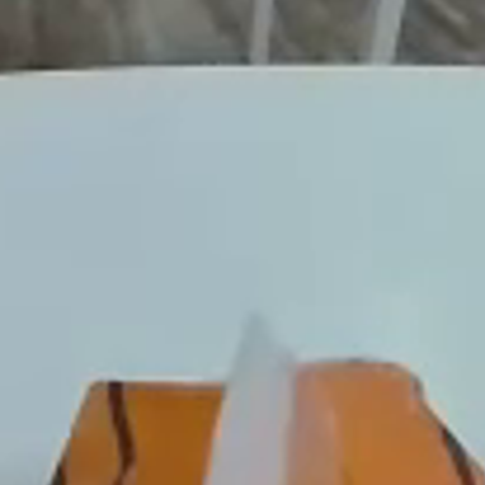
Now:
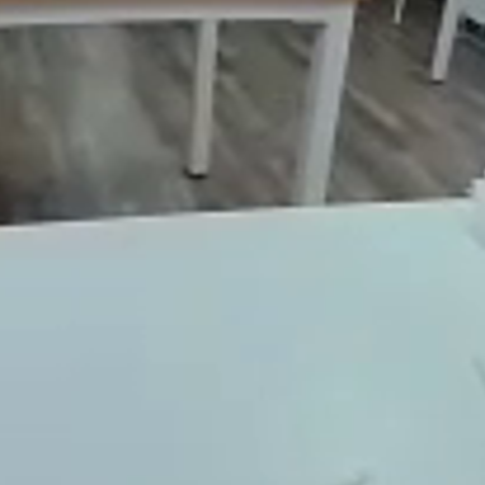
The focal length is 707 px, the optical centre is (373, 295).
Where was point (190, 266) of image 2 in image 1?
[239, 115]
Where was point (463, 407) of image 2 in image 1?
out of view
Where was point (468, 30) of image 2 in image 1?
out of view
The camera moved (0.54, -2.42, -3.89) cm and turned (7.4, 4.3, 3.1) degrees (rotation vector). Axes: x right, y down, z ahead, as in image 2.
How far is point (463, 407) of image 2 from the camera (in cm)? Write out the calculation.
In image 1: out of view, so can't triangulate
Estimated depth ≈ 33.3 cm
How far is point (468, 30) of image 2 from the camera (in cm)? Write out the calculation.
In image 1: out of view, so can't triangulate
Estimated depth ≈ 372.5 cm
